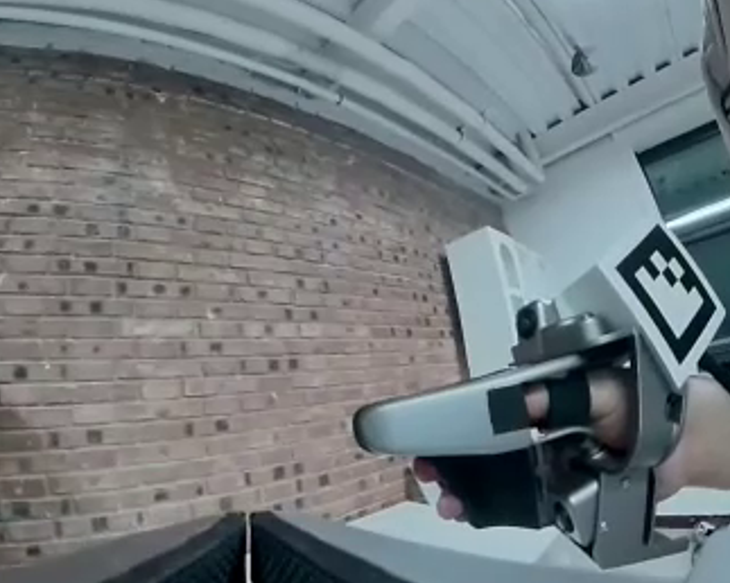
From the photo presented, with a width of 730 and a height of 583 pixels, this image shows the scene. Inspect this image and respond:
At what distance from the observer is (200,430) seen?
820 mm

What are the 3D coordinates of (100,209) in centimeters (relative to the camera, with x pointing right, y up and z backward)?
(-74.2, 27.8, -79.8)

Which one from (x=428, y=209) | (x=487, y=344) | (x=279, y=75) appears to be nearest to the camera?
(x=279, y=75)

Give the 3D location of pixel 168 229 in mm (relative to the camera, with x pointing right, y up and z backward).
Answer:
(-588, 214, -939)

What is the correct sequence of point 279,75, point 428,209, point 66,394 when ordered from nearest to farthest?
1. point 66,394
2. point 279,75
3. point 428,209

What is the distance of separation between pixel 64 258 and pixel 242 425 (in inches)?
28.41

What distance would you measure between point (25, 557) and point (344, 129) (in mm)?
2180

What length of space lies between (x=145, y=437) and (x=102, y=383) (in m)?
0.189

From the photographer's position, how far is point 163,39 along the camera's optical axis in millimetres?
982

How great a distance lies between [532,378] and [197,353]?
93.3 centimetres

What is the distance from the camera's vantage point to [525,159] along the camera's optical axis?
97.74 inches

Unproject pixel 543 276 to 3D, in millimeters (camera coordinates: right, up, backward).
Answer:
(1224, 121, -2419)

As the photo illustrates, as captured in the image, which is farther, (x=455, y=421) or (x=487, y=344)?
(x=487, y=344)

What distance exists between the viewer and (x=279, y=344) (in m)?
1.104

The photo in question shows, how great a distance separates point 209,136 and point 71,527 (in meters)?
1.373

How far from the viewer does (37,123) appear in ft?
2.343

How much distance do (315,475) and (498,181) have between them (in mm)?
2549

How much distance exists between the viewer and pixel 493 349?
173.7 cm

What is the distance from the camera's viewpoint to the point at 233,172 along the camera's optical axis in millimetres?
1196

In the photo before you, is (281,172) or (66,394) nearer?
(66,394)

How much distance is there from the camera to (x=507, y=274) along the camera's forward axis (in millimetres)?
1901

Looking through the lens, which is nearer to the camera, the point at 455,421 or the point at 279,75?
the point at 455,421

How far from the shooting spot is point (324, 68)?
1411 millimetres
